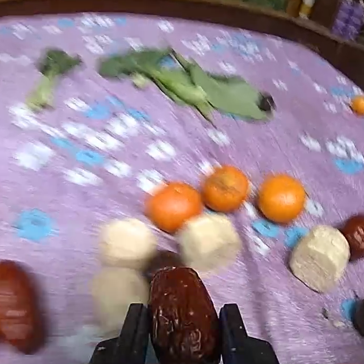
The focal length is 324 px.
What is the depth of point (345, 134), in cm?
37.0
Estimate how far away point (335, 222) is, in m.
0.247
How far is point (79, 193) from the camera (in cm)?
21.2
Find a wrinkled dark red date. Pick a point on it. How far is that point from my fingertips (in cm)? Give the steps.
Where the fingertips would meet: pixel (183, 313), depth ~ 13.1 cm
Wrinkled dark red date: pixel (184, 332), depth ~ 10.7 cm
Ahead = object depth - fingertip depth = 10.7 - 13.1 = -2.4 cm
Right of the fingertips ~ 0.0 cm
Down from the fingertips ~ 0.0 cm
Distance = sqrt(ahead**2 + right**2 + down**2) = sqrt((-2.4)**2 + 0.0**2 + 0.0**2) = 2.4 cm
